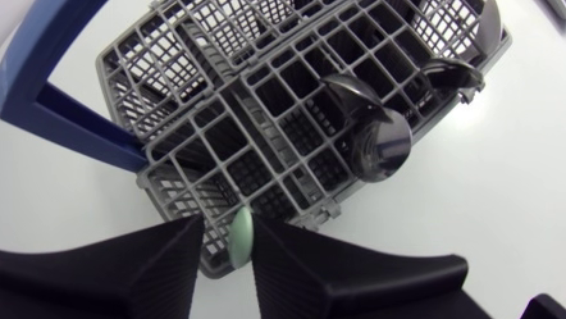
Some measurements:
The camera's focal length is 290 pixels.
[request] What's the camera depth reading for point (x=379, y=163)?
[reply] ~10.8cm
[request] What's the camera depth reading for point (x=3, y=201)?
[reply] ~27.2cm
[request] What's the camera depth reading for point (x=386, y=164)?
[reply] ~10.7cm
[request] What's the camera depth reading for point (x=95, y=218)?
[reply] ~25.5cm
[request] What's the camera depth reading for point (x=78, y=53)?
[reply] ~28.5cm
